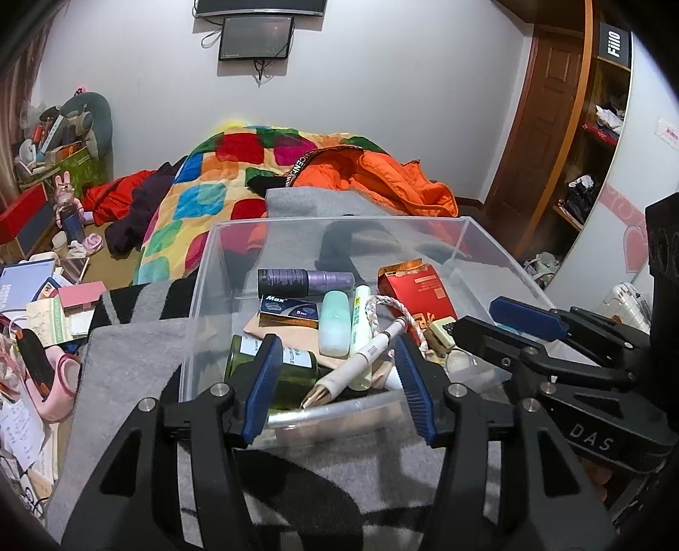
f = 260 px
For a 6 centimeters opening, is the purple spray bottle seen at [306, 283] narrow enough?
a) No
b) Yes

b)

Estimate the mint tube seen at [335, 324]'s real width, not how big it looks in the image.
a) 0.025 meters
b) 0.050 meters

a)

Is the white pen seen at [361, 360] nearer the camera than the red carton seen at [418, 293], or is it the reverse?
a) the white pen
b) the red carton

a)

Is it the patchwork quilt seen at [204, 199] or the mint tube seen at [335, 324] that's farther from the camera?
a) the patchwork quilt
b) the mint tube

a)

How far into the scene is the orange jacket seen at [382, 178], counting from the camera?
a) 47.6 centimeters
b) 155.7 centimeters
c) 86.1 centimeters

a)

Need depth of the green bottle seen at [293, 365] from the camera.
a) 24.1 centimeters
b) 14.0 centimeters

b)

